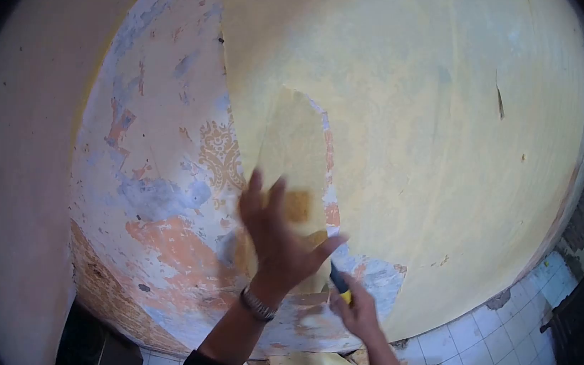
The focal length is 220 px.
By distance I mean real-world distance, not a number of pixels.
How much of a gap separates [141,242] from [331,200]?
0.516 metres

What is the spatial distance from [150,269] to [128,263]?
0.088 metres

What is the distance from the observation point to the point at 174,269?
0.546 metres

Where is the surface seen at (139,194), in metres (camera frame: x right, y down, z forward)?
(-0.346, 0.022, 0.409)

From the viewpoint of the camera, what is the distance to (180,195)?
1.365ft

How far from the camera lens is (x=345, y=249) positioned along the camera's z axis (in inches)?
20.94

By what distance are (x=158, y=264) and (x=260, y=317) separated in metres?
0.437

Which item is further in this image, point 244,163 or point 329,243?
point 244,163

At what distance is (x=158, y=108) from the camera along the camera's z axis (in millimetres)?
326

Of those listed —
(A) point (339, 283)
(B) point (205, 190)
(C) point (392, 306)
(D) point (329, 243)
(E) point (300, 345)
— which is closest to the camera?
(D) point (329, 243)

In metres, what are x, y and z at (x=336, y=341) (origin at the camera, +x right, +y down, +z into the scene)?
(0.242, 0.853, 0.933)

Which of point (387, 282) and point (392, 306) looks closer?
point (387, 282)

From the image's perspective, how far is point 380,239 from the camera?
530 millimetres

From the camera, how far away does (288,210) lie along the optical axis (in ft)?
1.165

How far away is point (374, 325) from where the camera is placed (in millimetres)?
316

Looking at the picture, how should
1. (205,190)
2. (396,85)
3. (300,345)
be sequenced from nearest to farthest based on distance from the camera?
(396,85) < (205,190) < (300,345)

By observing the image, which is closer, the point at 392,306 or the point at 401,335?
the point at 392,306

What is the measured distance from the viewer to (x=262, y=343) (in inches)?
35.31

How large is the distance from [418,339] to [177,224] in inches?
69.98

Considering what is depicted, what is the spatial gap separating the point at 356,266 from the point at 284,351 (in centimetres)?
88.8

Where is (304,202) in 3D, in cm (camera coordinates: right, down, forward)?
(1.9, 3.1, 34.0)

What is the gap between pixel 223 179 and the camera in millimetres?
401

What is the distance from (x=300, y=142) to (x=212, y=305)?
64.5 cm
